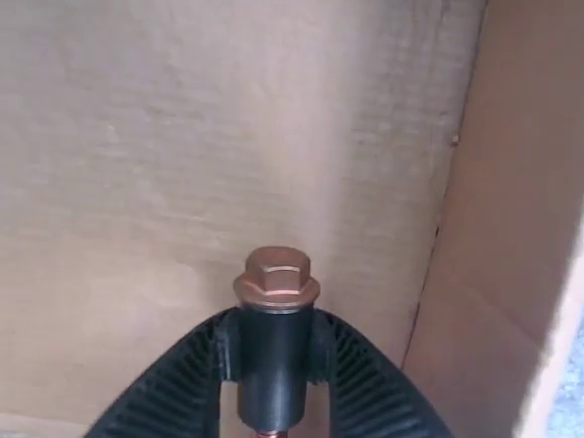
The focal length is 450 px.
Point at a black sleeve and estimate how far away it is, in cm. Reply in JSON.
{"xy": [272, 375], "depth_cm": 11.5}
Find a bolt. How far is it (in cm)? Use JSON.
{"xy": [277, 277], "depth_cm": 10.9}
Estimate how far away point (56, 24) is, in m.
0.14
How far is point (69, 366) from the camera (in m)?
0.16
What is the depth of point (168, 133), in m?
0.14
